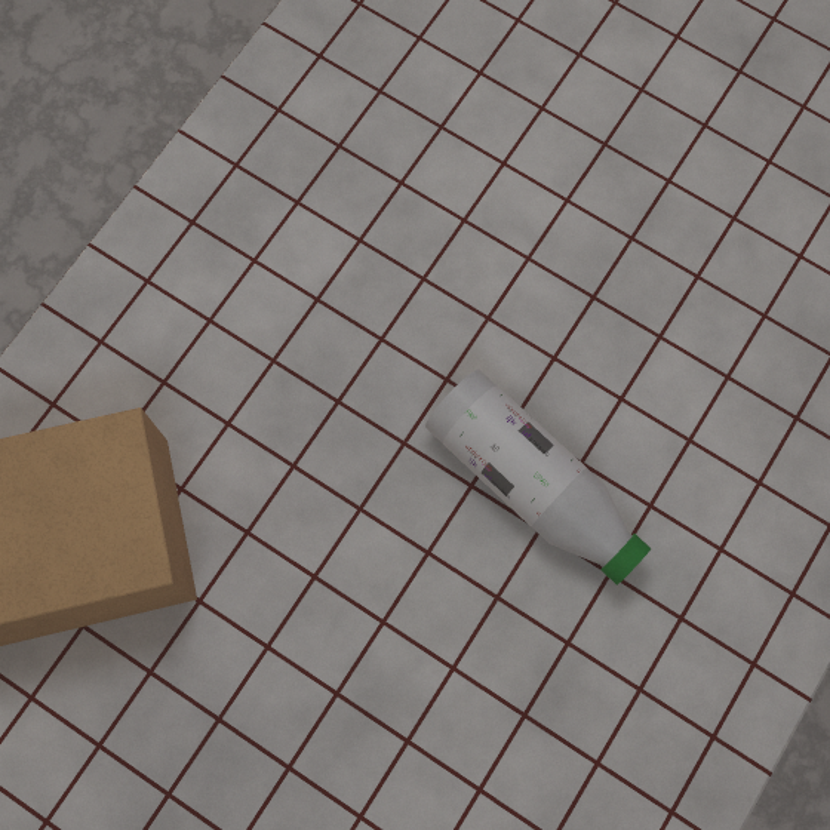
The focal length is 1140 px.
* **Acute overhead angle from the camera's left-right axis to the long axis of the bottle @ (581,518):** 44°
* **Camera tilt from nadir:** 16°
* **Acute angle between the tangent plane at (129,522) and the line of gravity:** 90°
